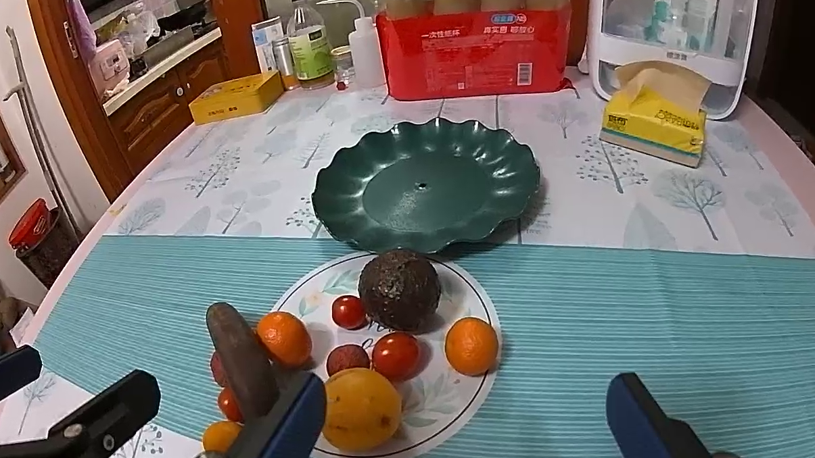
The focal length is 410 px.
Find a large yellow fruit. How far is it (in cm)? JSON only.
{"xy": [361, 398], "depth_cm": 23.0}
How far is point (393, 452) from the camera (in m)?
0.25
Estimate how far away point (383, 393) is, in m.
0.24
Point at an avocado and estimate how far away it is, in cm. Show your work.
Location: (398, 282)
Endpoints: (362, 272), (436, 305)
Apparent size = √((436 − 362)² + (305 − 272)²) = 81 px
True size ≈ 6.0 cm
Distance from the camera = focal length × true size ÷ apparent size = 410 × 6.0 ÷ 81 = 30.4 cm
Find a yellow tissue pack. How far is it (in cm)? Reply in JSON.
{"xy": [654, 115], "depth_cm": 44.8}
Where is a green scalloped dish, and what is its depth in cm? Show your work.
Location: (425, 188)
Endpoints: (315, 213), (534, 157)
Apparent size = √((534 − 315)² + (213 − 157)²) = 226 px
True size ≈ 23.8 cm
Distance from the camera = focal length × true size ÷ apparent size = 410 × 23.8 ÷ 226 = 43.2 cm
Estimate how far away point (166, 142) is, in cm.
128.9
